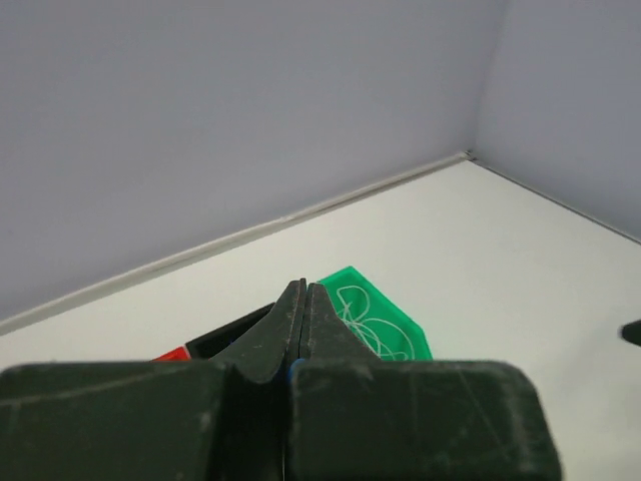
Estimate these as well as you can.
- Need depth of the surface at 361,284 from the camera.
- 52.8 cm
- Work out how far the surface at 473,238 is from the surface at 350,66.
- 38.1 cm
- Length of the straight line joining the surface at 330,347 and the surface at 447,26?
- 84.2 cm
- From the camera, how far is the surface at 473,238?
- 72.3 cm
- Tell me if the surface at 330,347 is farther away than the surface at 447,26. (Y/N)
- N
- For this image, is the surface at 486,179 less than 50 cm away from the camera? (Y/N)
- N
